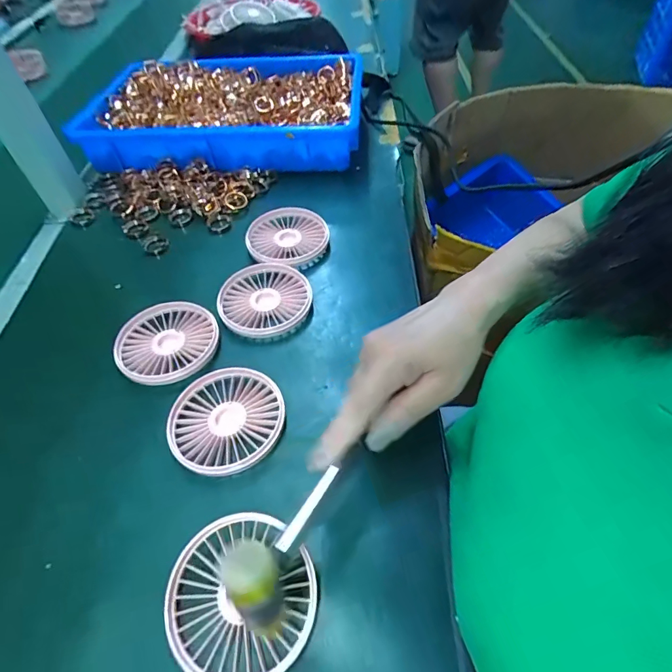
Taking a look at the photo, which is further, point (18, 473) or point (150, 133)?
point (150, 133)

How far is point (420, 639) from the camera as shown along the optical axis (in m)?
0.251

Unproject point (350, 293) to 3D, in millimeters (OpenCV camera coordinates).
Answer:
(14, -42, 419)

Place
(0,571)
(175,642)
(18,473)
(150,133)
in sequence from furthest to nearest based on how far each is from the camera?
(150,133) > (18,473) > (0,571) > (175,642)

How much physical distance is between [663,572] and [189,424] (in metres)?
0.294

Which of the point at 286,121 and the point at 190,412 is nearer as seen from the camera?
the point at 190,412

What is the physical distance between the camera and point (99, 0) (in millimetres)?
1062

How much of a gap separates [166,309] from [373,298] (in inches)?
7.76

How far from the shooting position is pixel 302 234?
1.487 ft

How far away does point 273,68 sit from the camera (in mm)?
637

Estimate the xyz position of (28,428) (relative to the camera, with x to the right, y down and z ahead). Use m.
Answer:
(-0.248, 0.074, 0.341)

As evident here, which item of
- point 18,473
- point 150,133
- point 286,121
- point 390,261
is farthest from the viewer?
point 286,121

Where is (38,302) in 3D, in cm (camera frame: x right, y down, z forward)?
(-29.8, -3.4, 42.4)

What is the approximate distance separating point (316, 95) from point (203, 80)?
16.3cm

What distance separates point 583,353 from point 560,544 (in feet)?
0.293

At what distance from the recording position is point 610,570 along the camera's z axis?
16.7 cm

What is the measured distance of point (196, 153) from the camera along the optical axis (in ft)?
1.734

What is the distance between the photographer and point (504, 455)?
239 millimetres

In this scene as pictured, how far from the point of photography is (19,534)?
0.289m

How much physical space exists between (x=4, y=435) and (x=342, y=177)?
0.441 meters

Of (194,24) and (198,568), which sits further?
(194,24)

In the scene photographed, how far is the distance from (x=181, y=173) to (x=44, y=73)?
534mm

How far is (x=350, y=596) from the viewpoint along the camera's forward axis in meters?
0.264
